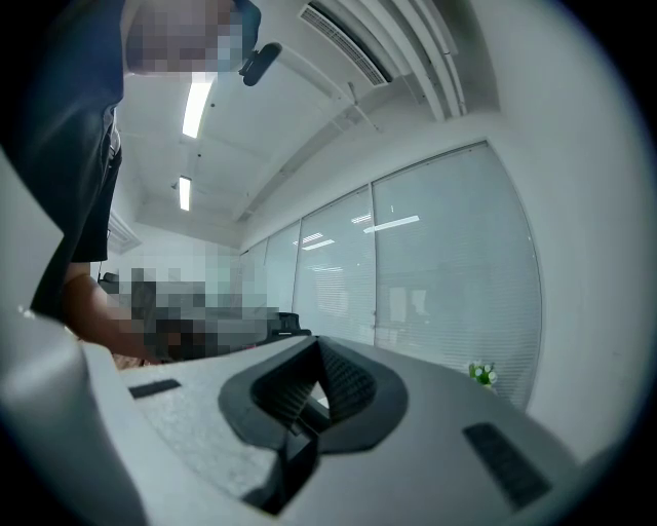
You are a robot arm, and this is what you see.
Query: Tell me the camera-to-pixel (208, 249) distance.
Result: 3.62 meters
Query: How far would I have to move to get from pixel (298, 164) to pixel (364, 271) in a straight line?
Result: 2.40 meters
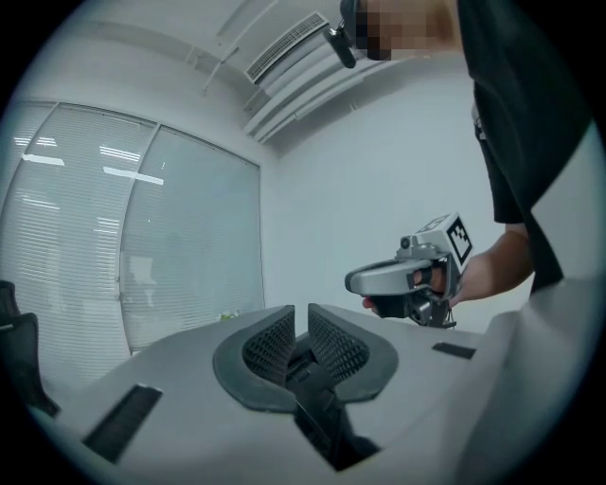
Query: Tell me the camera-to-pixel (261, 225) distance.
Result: 1.38 meters
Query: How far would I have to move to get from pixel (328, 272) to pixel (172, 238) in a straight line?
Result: 1.17 meters
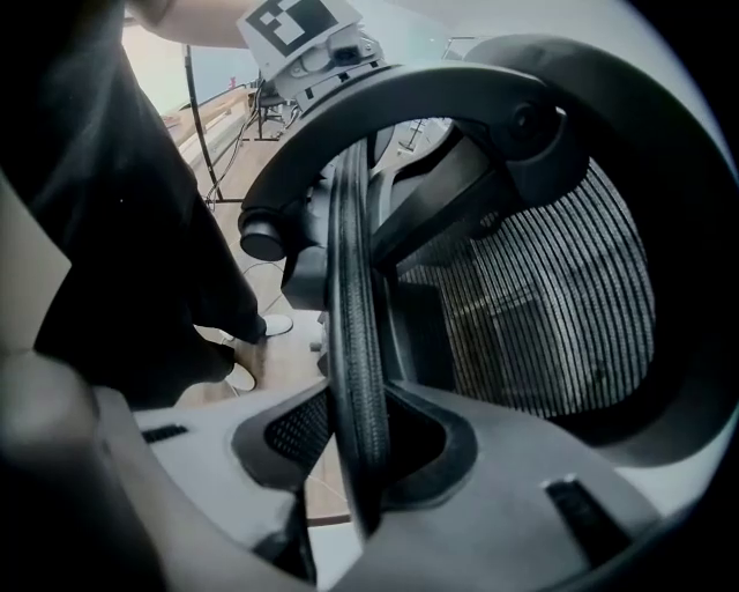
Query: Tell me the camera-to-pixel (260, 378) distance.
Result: 0.83 meters
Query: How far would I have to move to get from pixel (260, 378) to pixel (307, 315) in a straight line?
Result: 0.46 meters
